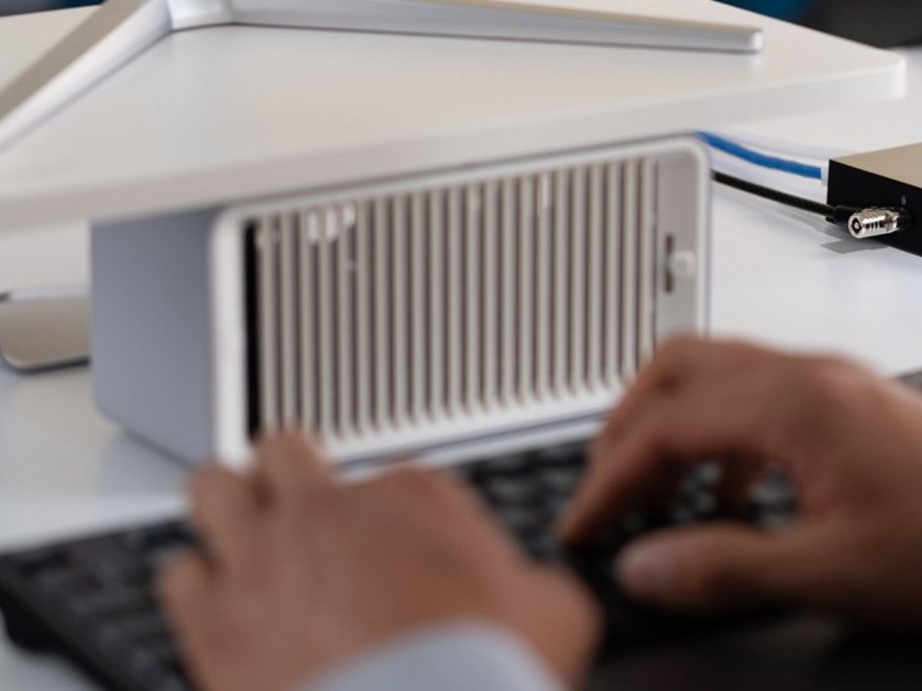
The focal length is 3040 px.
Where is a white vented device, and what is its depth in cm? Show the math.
Position in the image: (402, 306)
Edge pixels: (92, 365), (706, 251)
Size in pixels = sqrt((706 - 92)^2 + (365 - 251)^2) = 624 px
True size ≈ 20.4 cm
Distance from the camera = focal length * true size / size in pixels = 3040 * 20.4 / 624 = 99.4 cm
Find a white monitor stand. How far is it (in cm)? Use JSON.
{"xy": [197, 3], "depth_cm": 108.5}
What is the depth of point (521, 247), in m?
1.002
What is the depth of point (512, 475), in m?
0.942
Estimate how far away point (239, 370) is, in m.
0.962
